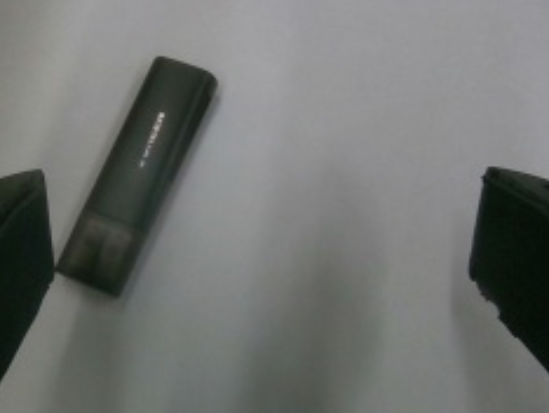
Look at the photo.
**Question:** What does the stick measure across, in inches?
**Answer:** I'd estimate 0.7 in.

**Question:** From the image, estimate how long the stick really is. Answer in inches.
**Answer:** That's around 2.4 in.

